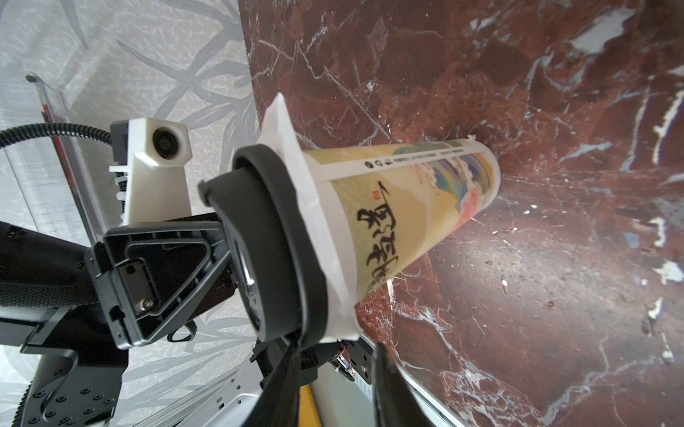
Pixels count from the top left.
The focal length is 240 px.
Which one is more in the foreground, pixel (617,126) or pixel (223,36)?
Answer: pixel (617,126)
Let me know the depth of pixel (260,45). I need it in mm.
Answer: 452
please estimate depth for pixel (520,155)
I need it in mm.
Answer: 168
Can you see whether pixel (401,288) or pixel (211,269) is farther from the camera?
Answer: pixel (401,288)
